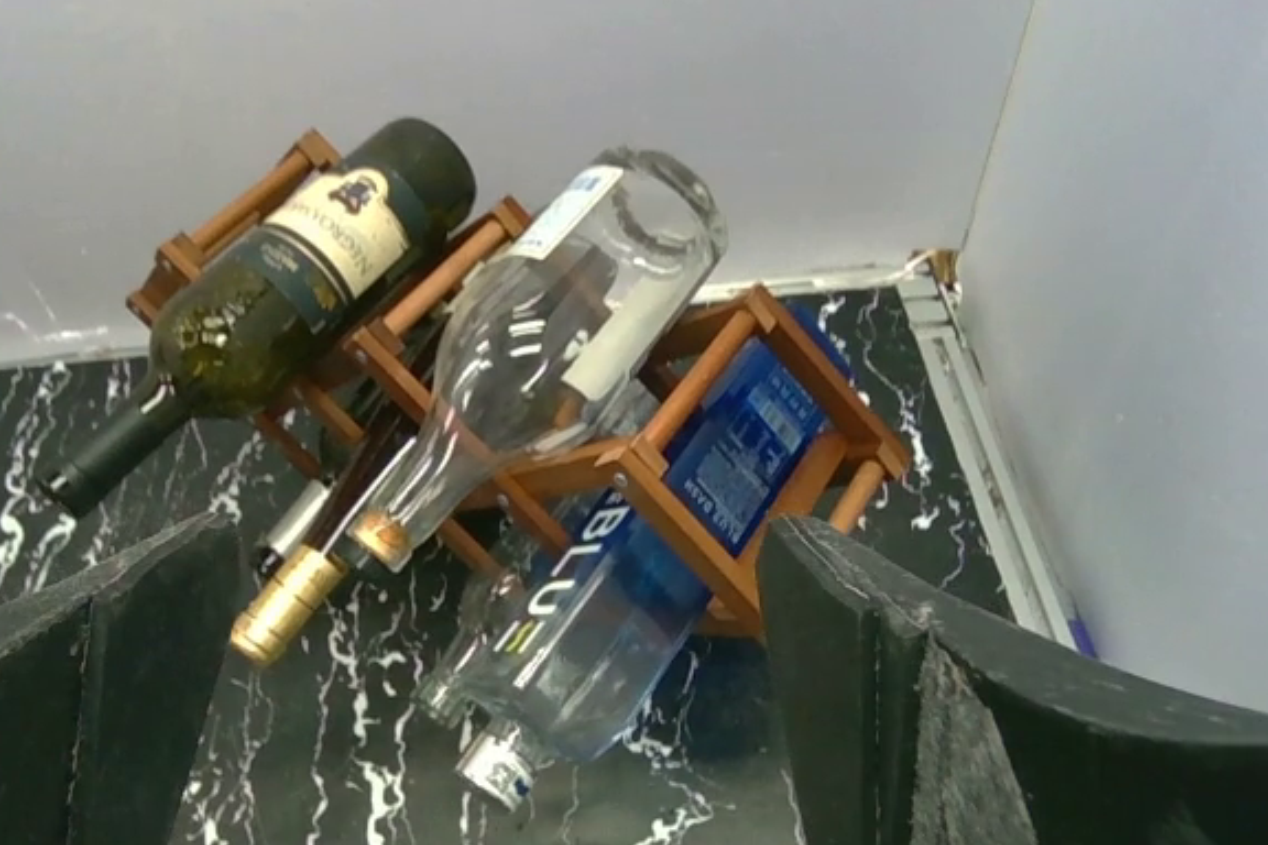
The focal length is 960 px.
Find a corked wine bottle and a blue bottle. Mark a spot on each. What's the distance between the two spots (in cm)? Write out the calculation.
Corked wine bottle: pixel (311, 269), depth ≈ 49.9 cm
Blue bottle: pixel (571, 661), depth ≈ 42.3 cm
Gap across the image ≈ 22.9 cm
Depth gap = 49.9 - 42.3 = 7.6 cm
Straight-line distance = sqrt(gap across the image^2 + depth gap^2) = sqrt(22.9^2 + 7.6^2) = 24.1 cm
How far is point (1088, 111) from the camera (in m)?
0.568
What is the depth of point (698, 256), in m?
0.486
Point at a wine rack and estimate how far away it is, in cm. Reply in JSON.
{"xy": [855, 456], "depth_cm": 49.2}
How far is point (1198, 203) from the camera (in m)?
0.466
